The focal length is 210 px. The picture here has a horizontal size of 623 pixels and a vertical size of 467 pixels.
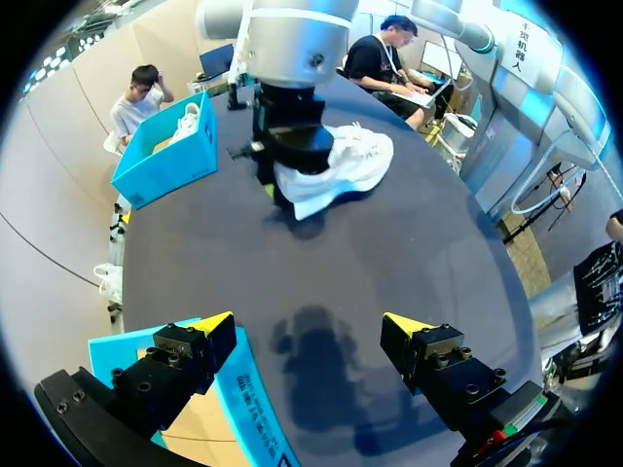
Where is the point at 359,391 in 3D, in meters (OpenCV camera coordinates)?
(0.083, 0.254, 0.264)

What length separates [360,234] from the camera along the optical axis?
396 mm

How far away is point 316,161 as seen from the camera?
20.3 cm

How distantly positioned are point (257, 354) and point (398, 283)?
280 millimetres

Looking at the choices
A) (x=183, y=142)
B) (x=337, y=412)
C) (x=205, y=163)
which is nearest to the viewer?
(x=337, y=412)

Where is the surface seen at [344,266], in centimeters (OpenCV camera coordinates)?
(6.3, 5.1, 36.9)

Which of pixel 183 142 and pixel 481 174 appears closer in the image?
pixel 183 142

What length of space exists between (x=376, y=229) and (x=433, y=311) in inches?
7.95

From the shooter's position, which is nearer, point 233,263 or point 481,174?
point 233,263

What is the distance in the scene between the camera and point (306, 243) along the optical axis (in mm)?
393

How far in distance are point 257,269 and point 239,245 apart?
0.218 feet

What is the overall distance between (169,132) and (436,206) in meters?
0.960

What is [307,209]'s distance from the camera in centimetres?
36.2

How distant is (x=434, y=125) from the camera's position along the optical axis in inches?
70.47

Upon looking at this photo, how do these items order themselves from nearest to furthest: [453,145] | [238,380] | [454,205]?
[238,380], [454,205], [453,145]

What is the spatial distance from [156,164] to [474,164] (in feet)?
3.648

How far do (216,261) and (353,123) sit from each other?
56.6 cm

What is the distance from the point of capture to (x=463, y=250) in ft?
1.202

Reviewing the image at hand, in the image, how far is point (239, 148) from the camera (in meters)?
0.541

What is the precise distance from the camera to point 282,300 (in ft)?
1.132

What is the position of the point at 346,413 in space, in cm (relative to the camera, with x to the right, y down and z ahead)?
(6.1, 29.2, 24.5)

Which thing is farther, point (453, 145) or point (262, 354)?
point (453, 145)

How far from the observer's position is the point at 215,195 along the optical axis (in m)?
0.465
